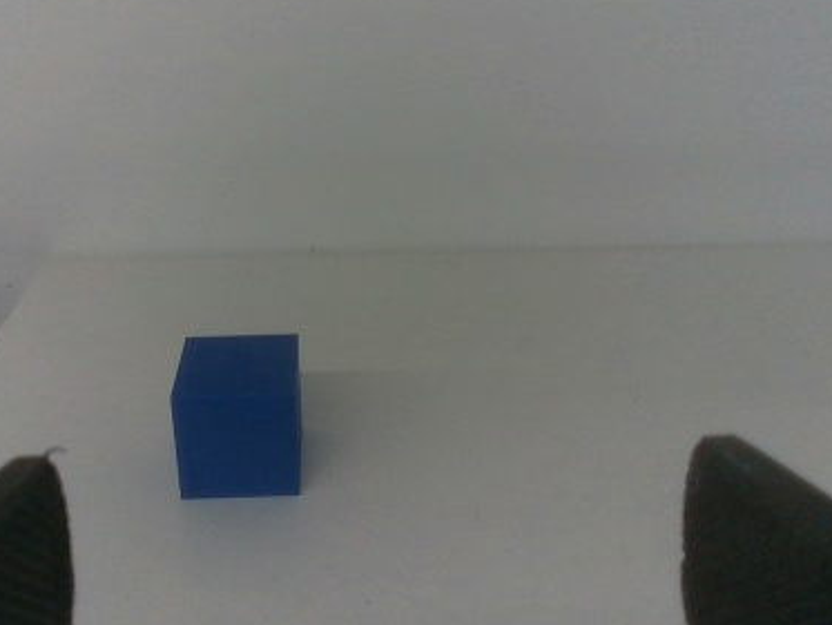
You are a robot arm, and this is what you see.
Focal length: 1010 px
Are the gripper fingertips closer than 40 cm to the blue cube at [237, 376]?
yep
